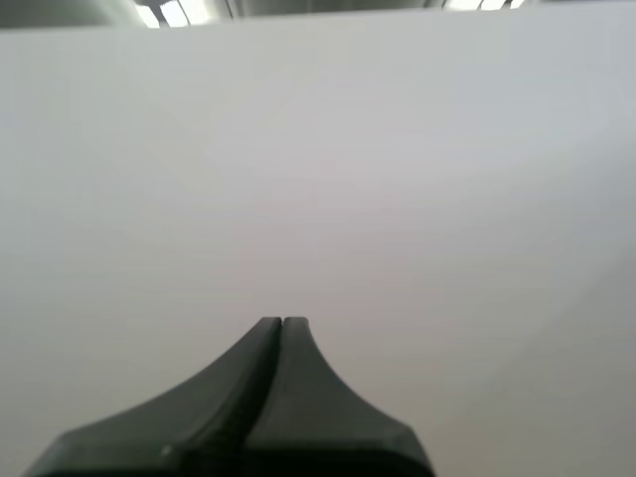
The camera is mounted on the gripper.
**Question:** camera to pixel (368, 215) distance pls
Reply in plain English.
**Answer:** The image puts pixel (368, 215) at a depth of 0.520 meters.

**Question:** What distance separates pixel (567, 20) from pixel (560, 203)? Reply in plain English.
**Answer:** The distance from pixel (567, 20) to pixel (560, 203) is 0.260 meters.

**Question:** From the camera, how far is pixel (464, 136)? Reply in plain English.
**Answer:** From the lens, pixel (464, 136) is about 0.524 meters away.

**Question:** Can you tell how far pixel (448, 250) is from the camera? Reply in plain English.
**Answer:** Pixel (448, 250) appears at a camera distance of 0.523 meters.

